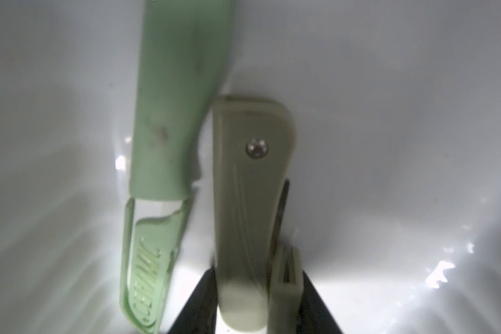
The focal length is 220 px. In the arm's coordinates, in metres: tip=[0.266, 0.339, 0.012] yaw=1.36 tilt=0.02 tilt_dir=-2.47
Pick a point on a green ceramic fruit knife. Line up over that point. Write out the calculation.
Green ceramic fruit knife: pixel (179, 98)
Going straight down, the gripper lands at: (258, 282)
Gap right in the image ~ -0.020 m
Gap up in the image ~ 0.075 m
Image right, in the arm's axes = (cos(yaw), sin(yaw)) = (cos(1.36), sin(1.36)) = (0.209, 0.978)
Image up, in the arm's axes = (-sin(yaw), cos(yaw)) = (-0.978, 0.209)
Move = gap right * image right + gap up * image up = -0.020 * (0.209, 0.978) + 0.075 * (-0.978, 0.209) = (-0.078, -0.004) m
Goal = tip + move = (0.266, 0.339) + (-0.078, -0.004) = (0.188, 0.335) m
Length of the move = sqrt((-0.078)**2 + (-0.004)**2) = 0.078 m
Lined up to begin with (within 0.02 m)? 0.078 >= 0.02, so no
